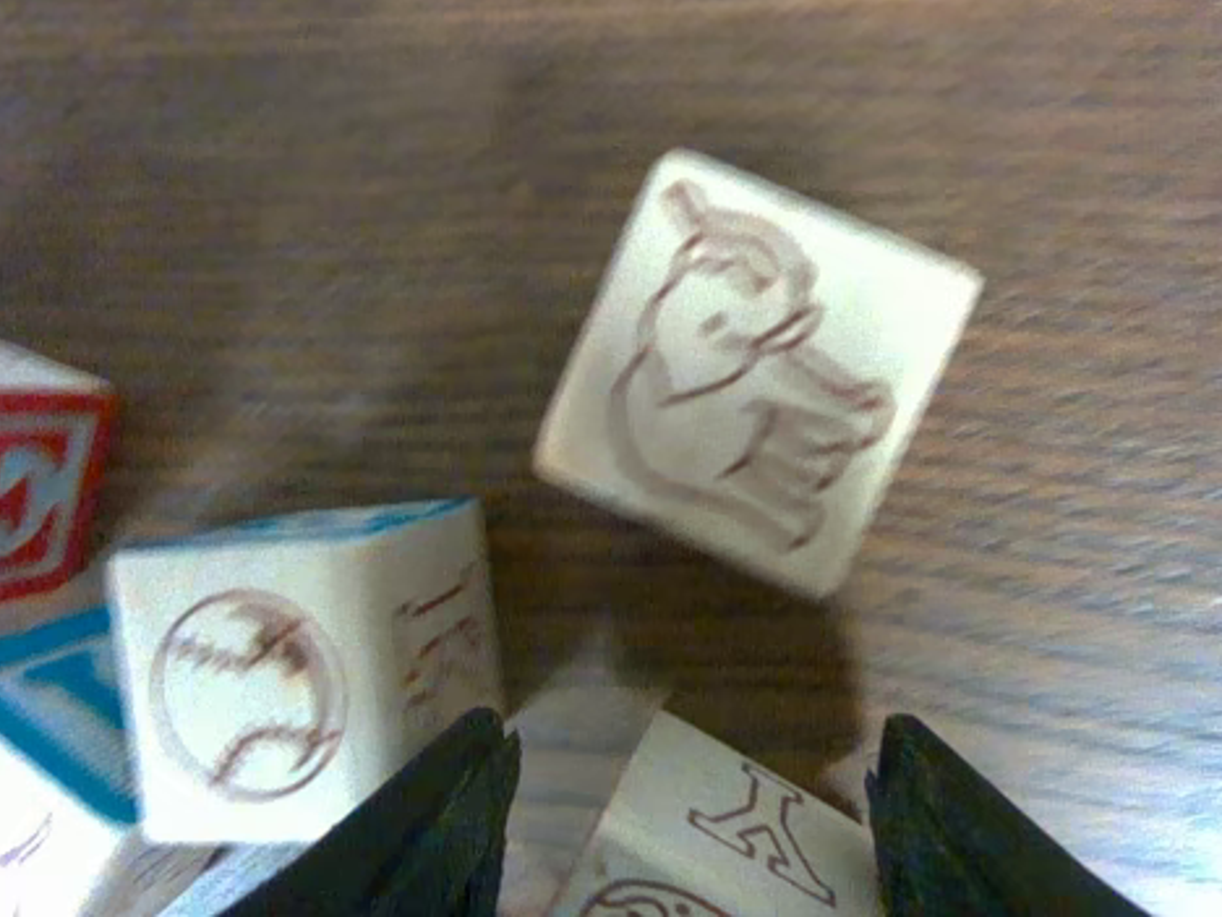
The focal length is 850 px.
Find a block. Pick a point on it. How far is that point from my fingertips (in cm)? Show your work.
Where the fingertips would meet: pixel (685, 755), depth ≈ 9.5 cm
Block: pixel (774, 330), depth ≈ 7.3 cm
Forward = object depth − fingertip depth = 7.3 − 9.5 = -2.2 cm
Right of the fingertips ≈ 0.8 cm
Down from the fingertips ≈ -4.5 cm
Distance = √(forward² + right² + down²) = √((-2.2)² + 0.8² + (-4.5)²) = 5.1 cm
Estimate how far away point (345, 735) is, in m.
0.082
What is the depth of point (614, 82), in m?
0.107
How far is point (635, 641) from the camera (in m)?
0.109
